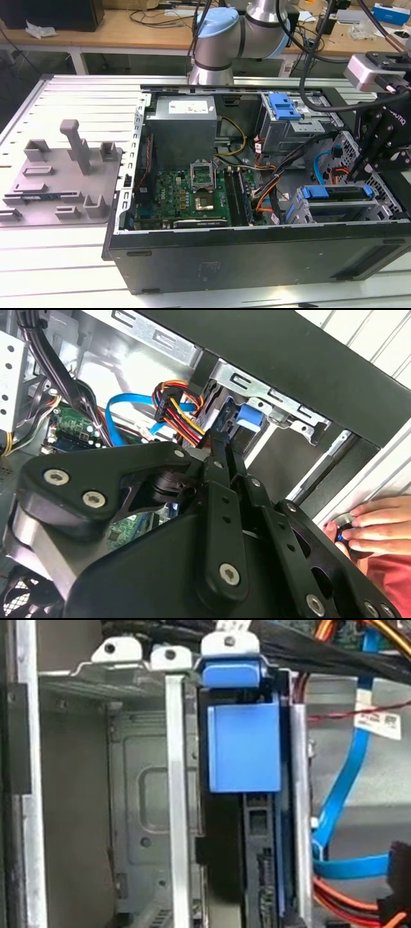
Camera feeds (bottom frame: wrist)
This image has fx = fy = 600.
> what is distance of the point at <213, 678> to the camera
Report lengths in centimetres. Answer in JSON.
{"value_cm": 17.5}
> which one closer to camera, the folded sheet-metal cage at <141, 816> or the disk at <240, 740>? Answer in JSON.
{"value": "disk"}
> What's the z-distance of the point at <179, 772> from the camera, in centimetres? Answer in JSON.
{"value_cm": 18.5}
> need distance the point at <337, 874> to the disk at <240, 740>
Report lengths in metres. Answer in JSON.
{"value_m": 0.080}
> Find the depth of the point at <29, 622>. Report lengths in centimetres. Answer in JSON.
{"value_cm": 17.5}
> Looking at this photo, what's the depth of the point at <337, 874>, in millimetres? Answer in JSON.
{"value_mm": 230}
